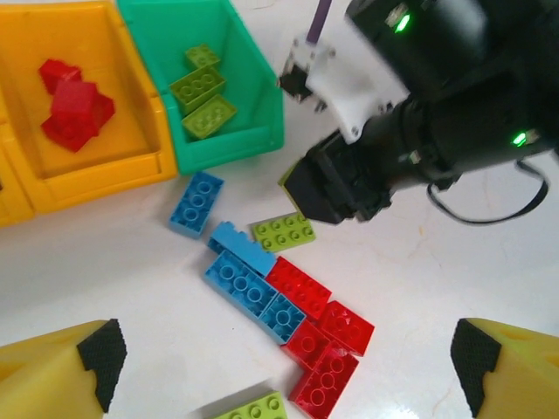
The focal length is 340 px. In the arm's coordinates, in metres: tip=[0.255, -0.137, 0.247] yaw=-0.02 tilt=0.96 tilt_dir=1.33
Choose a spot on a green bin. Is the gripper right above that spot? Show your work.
Green bin: pixel (253, 113)
Spot straight below the gripper: (205, 372)
Offset right in the picture: about 0.027 m
Offset up in the picture: about 0.267 m
Picture right, in the arm's axes = (cos(yaw), sin(yaw)) = (cos(-0.02), sin(-0.02)) = (1.000, -0.020)
Picture up, in the arm's axes = (-sin(yaw), cos(yaw)) = (0.020, 1.000)
Move = offset right * picture right + offset up * picture up = 0.027 * (1.000, -0.020) + 0.267 * (0.020, 1.000) = (0.032, 0.266) m
Goal = tip + move = (0.255, -0.137) + (0.032, 0.266) = (0.287, 0.129) m
Length of the move = sqrt(0.032^2 + 0.266^2) = 0.268 m
Lined up (within 0.02 m)? 0.268 >= 0.02, so no
